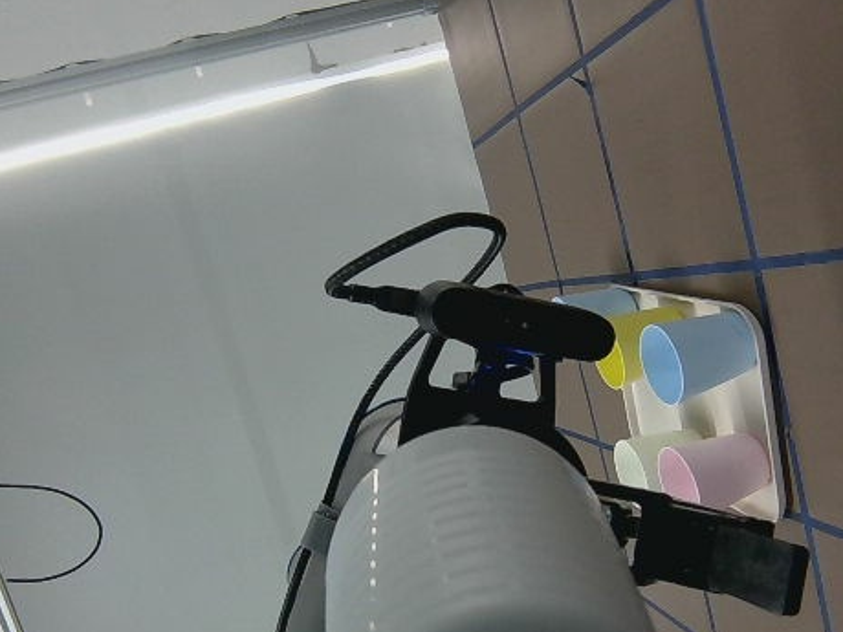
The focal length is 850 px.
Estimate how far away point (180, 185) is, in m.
1.59
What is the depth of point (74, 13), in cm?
132.5
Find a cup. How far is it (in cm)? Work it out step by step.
Location: (691, 356)
Edge pixels: (646, 373), (750, 326)
Span in pixels = √((750 − 646)² + (373 − 326)²) = 114 px
Physical span ≈ 10.3 cm
Distance from the camera = focal length × physical span / span in pixels = 850 × 10.3 / 114 = 76.8 cm
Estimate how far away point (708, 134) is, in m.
0.73
